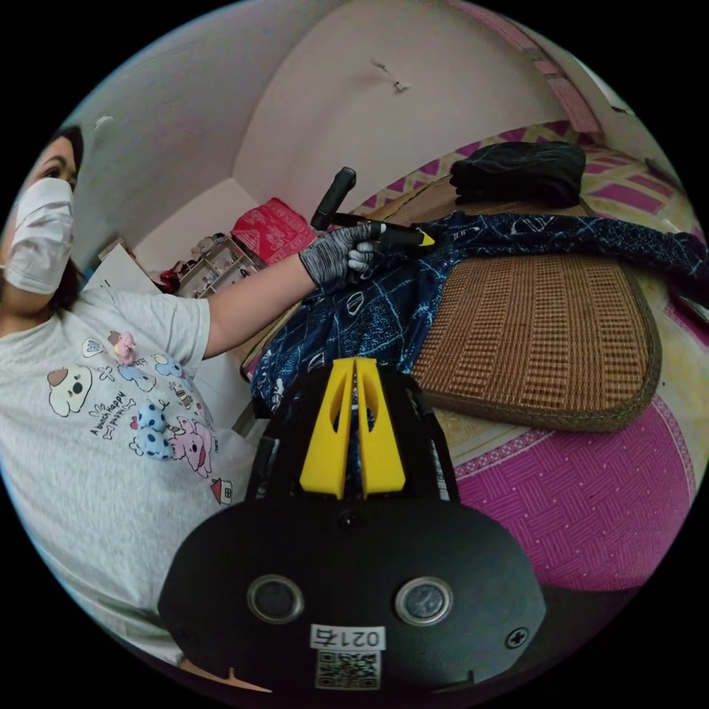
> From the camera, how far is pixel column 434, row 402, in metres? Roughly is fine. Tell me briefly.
Measured from the camera, pixel column 434, row 402 is 0.25 m away.
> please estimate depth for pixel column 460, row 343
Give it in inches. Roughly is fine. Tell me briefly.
Relative to the camera, pixel column 460, row 343 sits at a depth of 11 in.
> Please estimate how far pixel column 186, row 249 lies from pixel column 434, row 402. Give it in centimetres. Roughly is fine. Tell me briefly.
Between pixel column 186, row 249 and pixel column 434, row 402, the distance is 348 cm.
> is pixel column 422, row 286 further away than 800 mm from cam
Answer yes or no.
no
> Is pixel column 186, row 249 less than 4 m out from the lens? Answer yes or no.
yes
